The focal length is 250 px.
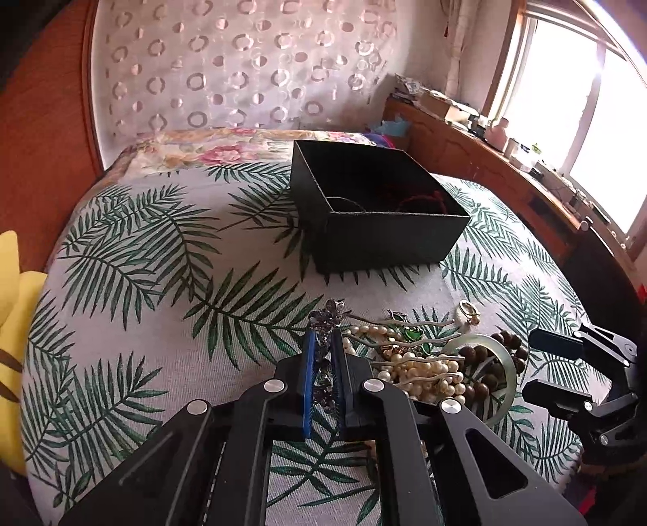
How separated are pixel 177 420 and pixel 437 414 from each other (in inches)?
3.18

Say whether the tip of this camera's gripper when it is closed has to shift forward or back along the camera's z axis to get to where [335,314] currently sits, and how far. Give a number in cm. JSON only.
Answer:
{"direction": "forward", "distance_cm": 2.8}

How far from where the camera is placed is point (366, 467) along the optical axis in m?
0.103

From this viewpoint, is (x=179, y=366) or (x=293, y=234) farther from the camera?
(x=293, y=234)

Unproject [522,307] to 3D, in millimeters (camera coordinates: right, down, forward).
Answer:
(215, 35, 203)

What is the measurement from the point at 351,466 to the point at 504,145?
181.4 cm

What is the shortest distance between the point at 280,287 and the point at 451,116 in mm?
1827

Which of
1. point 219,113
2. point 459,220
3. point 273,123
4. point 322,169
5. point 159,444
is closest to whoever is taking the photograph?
point 159,444

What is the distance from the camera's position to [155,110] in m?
1.246

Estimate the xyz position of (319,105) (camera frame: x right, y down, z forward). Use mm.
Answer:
(-28, -1387, 1690)

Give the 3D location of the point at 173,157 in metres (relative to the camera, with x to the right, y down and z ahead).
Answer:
(-0.640, -0.504, 0.836)

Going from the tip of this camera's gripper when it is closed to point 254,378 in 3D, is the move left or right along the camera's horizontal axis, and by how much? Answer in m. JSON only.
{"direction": "left", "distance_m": 0.039}

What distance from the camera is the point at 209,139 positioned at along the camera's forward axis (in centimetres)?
100.7

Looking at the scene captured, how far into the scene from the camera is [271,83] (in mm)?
1445

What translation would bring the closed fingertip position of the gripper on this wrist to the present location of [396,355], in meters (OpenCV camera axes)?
(0.045, 0.014, 0.012)

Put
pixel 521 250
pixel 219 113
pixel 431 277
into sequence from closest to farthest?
pixel 431 277
pixel 521 250
pixel 219 113

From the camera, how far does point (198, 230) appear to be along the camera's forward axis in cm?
19.5

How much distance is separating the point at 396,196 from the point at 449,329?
159 mm

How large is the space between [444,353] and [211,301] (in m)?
0.159

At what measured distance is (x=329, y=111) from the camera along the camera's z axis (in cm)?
174.3

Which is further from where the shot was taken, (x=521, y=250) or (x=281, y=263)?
(x=521, y=250)

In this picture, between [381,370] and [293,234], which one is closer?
[381,370]

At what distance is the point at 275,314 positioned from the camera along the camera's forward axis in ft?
0.518

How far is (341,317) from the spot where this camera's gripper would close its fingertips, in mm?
36

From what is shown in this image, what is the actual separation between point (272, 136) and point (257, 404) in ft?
4.303

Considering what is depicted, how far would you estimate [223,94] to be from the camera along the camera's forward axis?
4.557ft

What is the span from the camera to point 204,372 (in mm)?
123
